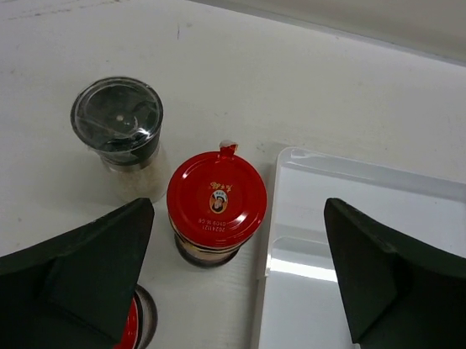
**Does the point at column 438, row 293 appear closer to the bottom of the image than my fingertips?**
yes

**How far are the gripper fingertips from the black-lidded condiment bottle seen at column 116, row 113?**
12.9 cm

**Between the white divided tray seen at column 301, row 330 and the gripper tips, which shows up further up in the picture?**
the gripper tips

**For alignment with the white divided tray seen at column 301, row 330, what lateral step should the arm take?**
5.6 cm to the right

